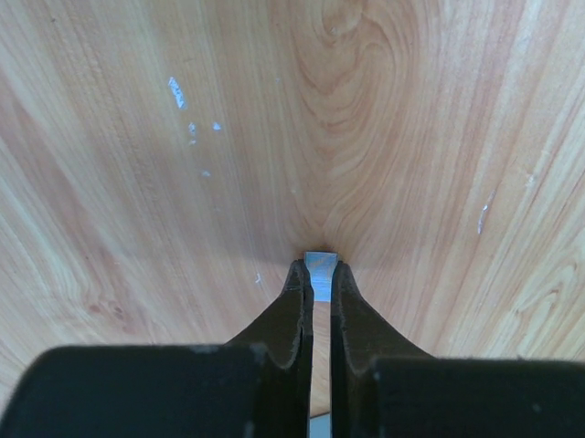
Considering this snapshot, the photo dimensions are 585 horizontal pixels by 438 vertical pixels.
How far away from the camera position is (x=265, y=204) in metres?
0.135

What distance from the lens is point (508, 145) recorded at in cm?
10.8

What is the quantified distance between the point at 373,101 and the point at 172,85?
2.16 inches

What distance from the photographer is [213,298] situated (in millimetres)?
175

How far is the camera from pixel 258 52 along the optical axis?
3.99 inches

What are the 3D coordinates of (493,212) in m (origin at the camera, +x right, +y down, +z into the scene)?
(0.066, -0.002, 0.125)

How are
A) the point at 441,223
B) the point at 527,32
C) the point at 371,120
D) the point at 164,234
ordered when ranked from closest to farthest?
the point at 527,32 → the point at 371,120 → the point at 441,223 → the point at 164,234

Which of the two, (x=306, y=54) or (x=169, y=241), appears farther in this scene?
(x=169, y=241)

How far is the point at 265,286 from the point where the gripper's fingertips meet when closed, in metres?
0.029

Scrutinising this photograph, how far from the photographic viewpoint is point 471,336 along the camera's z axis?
173mm

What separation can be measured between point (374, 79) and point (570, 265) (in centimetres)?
10.3

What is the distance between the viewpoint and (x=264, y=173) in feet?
0.415

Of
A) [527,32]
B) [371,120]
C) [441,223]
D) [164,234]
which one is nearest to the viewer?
[527,32]

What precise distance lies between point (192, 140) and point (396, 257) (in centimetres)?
8.2

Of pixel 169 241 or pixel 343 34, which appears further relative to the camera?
pixel 169 241

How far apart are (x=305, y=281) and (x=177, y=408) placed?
88mm

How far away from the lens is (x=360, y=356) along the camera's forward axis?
0.219 ft

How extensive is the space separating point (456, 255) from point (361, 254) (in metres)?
0.035

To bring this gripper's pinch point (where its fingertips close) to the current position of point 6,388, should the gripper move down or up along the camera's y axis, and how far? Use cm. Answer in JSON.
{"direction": "down", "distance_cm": 9.0}

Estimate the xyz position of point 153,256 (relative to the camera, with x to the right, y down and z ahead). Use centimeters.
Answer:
(-5.5, 1.5, 16.1)

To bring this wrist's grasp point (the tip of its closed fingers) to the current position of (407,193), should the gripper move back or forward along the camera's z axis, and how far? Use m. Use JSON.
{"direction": "back", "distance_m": 0.024}

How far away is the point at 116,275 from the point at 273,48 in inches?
4.69

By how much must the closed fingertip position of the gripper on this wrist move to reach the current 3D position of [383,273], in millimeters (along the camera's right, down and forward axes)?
(24, 2, 2)

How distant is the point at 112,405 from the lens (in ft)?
0.105

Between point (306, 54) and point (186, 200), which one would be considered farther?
point (186, 200)

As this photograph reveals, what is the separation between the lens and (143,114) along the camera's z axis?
118 mm

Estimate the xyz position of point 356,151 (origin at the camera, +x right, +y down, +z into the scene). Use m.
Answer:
(0.019, -0.020, 0.117)
